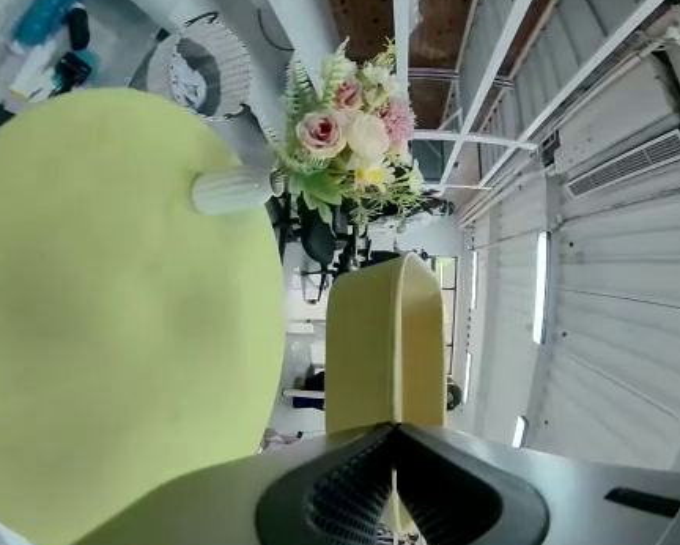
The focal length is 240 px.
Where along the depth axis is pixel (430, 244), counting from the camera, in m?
4.92
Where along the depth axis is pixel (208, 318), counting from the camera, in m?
0.37
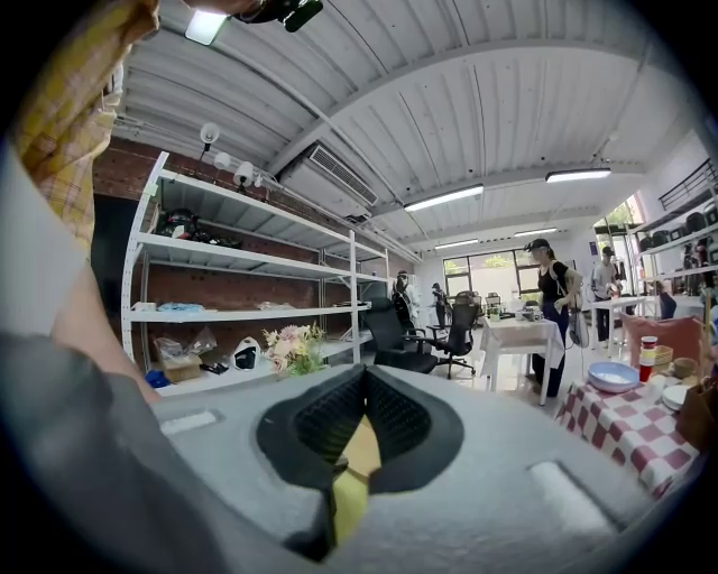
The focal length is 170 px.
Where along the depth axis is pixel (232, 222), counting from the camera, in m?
1.44
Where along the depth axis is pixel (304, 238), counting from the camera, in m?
2.07
